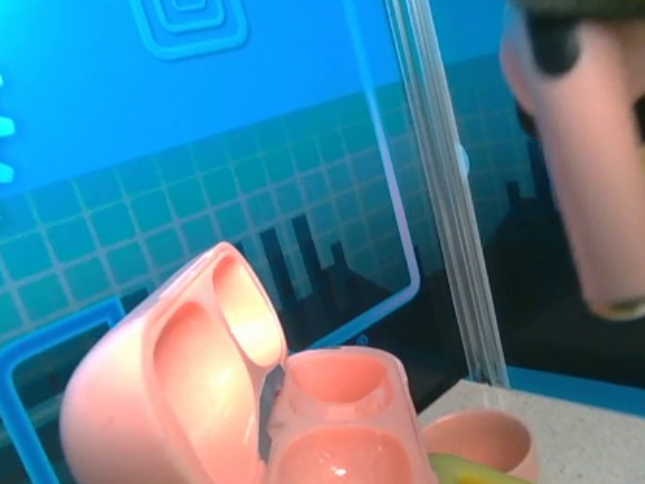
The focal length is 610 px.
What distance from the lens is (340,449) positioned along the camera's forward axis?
7.1cm

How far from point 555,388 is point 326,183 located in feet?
1.280

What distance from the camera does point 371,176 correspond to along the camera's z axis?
721 mm

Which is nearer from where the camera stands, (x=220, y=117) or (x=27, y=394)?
(x=27, y=394)

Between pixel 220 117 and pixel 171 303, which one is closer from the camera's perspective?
pixel 171 303

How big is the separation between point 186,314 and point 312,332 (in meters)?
0.602

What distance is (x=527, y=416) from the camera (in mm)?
688

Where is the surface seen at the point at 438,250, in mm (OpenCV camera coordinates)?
(153, 12, 794)

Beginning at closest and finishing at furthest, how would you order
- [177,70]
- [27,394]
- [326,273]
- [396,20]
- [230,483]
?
[230,483]
[27,394]
[177,70]
[326,273]
[396,20]

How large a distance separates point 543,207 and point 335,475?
69.1cm

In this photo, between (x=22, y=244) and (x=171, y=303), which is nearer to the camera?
(x=171, y=303)

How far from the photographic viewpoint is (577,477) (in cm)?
57.0

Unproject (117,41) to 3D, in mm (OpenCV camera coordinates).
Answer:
(-178, -174, 533)

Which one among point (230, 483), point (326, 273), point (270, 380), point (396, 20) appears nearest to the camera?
point (230, 483)

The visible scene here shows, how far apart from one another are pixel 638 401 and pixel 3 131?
27.34 inches

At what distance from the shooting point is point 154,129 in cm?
55.4

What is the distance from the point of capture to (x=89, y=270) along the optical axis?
515mm

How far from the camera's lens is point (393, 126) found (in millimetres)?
740

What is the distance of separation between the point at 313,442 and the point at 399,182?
0.691m

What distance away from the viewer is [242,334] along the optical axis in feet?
0.300

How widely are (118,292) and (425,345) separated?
0.411 m

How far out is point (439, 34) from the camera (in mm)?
726

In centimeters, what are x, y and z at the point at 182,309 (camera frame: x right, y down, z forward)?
(-1.6, 0.8, 6.9)
